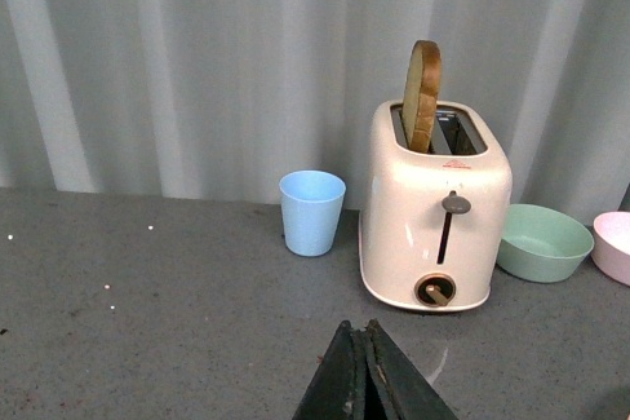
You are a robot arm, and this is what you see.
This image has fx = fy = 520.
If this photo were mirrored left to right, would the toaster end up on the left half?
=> yes
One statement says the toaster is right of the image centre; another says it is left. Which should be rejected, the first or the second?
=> the second
